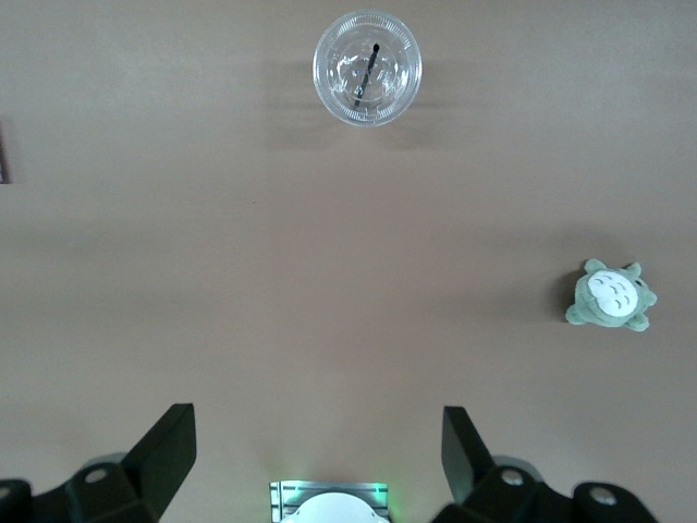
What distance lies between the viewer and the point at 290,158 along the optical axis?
0.543m

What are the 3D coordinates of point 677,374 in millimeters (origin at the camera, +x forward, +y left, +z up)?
(625, -489, -166)

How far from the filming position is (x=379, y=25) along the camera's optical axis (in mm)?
370

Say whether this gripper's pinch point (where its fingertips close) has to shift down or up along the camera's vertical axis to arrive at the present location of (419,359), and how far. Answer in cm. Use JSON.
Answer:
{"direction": "down", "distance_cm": 8.2}

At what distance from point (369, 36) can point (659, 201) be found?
0.447m

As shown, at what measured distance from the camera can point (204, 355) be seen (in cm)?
62.6

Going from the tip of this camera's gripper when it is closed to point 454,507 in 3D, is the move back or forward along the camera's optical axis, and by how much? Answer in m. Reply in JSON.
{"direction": "back", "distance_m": 0.075}

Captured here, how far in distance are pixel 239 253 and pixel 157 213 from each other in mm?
121

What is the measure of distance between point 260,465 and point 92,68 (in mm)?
620

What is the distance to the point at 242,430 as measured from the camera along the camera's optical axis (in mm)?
664

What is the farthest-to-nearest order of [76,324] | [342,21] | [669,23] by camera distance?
[76,324], [669,23], [342,21]

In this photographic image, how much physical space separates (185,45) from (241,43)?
0.224 feet

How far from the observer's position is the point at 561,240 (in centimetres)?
56.9

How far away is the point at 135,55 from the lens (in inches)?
20.13

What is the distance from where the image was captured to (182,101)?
52.5cm

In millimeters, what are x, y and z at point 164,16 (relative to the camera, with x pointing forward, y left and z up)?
(500, 223, 295)

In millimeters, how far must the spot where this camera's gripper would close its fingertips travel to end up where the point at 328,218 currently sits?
419

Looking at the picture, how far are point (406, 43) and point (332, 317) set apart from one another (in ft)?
1.204

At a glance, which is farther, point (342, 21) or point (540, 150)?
point (540, 150)

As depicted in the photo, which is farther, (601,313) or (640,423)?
(640,423)

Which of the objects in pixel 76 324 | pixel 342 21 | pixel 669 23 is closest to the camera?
pixel 342 21

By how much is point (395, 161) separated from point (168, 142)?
29.4 cm

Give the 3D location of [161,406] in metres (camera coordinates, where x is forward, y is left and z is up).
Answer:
(0.653, 0.296, -0.224)

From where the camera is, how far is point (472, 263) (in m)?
0.580

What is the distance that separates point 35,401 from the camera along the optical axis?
65.2 cm

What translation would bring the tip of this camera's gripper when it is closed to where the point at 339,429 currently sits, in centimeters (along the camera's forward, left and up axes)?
(49.7, 0.8, -20.2)
